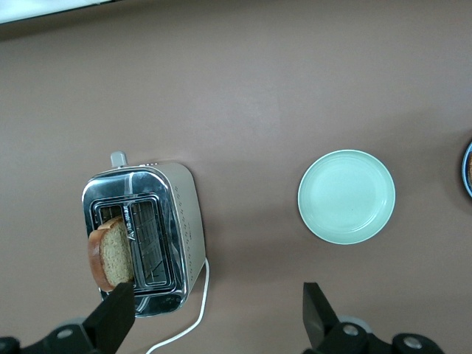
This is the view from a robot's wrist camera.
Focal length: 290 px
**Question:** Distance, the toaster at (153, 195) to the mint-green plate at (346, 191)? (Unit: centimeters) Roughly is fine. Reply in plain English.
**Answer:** Straight-line distance, the toaster at (153, 195) to the mint-green plate at (346, 191): 39 cm.

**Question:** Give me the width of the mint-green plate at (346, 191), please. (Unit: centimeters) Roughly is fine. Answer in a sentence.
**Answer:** From the image, the width of the mint-green plate at (346, 191) is estimated at 20 cm.

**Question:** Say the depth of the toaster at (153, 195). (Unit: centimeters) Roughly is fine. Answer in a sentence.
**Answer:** Along the camera's viewing axis, the toaster at (153, 195) is 45 cm out.

